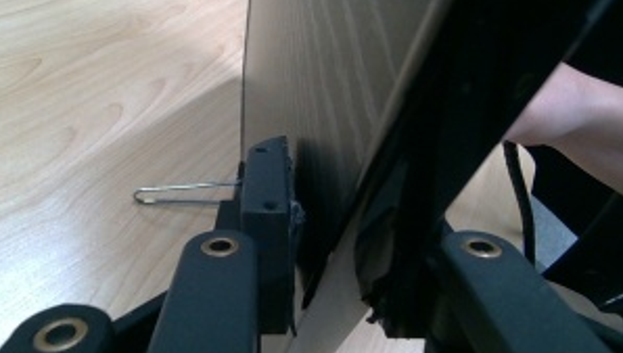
### What's the z-distance of the point at (404, 49) from the camera? Roughly is fine. Write numbers in words.
Two inches.

### Which has the larger depth value, the point at (111, 101) or the point at (473, 322)?
The point at (111, 101).

### The point at (241, 15) to the point at (53, 124), how far? Roughly is fine. Write numbers in words.
Ten inches.

### Identify whichever of the point at (53, 124) and the point at (241, 15) lies farther from the camera.
The point at (241, 15).

### What's the camera depth reading for the point at (38, 189)? Roughly is fine. Write numbers in words.
Ten inches.

